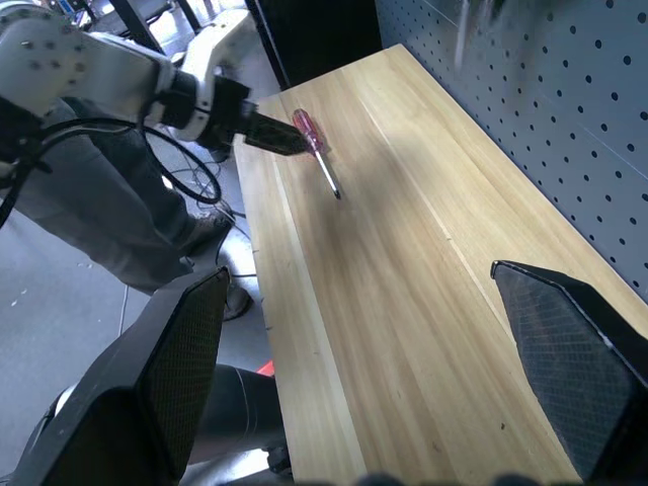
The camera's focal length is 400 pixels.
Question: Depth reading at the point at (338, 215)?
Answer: That's 42.5 cm.

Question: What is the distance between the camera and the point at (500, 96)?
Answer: Roughly 36.8 cm from the viewpoint.

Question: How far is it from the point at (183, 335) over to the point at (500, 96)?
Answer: Around 38.5 cm.

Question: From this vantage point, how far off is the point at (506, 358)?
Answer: About 29.3 cm.

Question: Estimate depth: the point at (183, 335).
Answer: That's 7.4 cm.

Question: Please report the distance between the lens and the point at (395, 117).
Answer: Maybe 49.0 cm.

